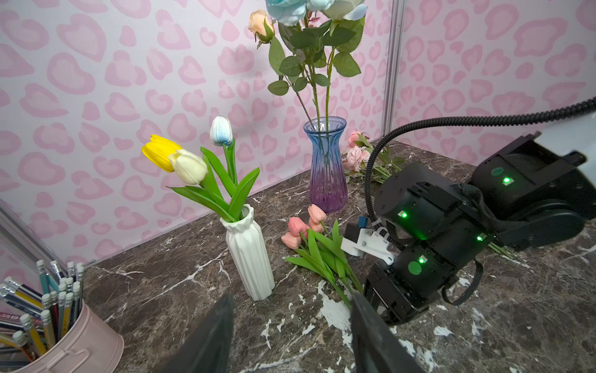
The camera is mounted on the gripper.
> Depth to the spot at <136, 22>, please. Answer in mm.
Around 450 millimetres
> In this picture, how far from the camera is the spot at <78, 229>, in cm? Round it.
Around 54 centimetres
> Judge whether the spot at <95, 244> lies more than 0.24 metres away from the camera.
Yep
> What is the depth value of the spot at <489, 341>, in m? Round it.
Around 0.30 metres
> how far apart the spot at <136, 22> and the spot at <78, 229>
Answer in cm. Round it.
Around 49 centimetres
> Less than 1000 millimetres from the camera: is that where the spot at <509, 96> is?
Yep
